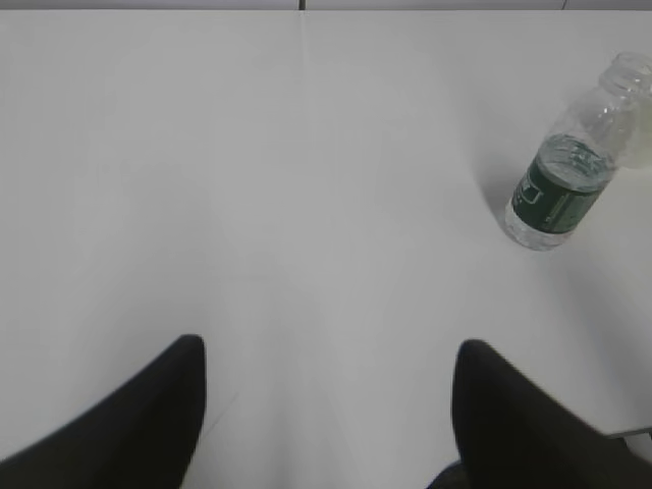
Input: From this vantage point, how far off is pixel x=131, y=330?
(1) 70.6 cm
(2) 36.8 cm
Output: 2
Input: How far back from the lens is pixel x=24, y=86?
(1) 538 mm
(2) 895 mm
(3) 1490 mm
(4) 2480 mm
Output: 1
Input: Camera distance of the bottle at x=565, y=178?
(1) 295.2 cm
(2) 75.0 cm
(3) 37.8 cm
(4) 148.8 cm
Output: 3
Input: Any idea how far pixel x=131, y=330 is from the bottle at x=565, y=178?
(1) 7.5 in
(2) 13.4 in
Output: 2
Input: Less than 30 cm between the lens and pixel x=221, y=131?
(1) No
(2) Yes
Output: 1
